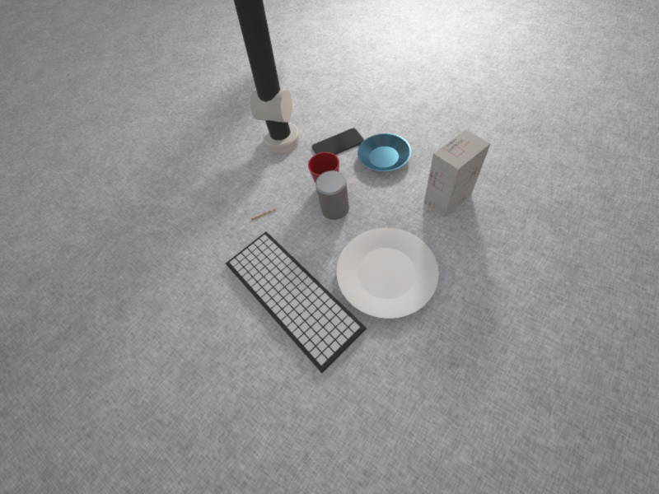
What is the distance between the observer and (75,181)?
1.074 metres

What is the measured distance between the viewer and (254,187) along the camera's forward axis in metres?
0.972

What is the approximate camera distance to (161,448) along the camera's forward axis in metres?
0.655

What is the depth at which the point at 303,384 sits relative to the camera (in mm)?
685

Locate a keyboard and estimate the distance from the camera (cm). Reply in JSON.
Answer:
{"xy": [296, 300], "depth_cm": 76.0}

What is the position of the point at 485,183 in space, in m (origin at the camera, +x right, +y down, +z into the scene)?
(0.407, -0.166, 0.884)

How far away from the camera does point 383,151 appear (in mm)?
977

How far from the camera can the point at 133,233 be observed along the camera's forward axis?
3.077 feet

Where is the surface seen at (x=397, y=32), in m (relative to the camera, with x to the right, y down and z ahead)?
(0.258, -0.815, 1.288)

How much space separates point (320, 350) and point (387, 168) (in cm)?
52.4

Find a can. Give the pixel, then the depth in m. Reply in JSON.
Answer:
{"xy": [333, 194], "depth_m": 0.789}

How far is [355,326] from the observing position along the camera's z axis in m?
0.715

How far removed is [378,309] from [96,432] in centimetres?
62.5

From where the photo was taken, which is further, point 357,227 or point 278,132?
point 278,132

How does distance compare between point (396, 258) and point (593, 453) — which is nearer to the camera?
point (593, 453)

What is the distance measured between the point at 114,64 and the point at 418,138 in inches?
51.44

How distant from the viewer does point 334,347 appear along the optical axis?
0.698 m

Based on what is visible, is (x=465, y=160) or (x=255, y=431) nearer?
(x=255, y=431)

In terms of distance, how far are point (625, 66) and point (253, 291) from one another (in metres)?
1.302

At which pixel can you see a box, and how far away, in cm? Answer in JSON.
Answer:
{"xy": [455, 172], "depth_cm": 71.0}

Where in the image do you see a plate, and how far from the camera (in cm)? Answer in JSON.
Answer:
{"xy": [387, 272], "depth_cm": 78.3}
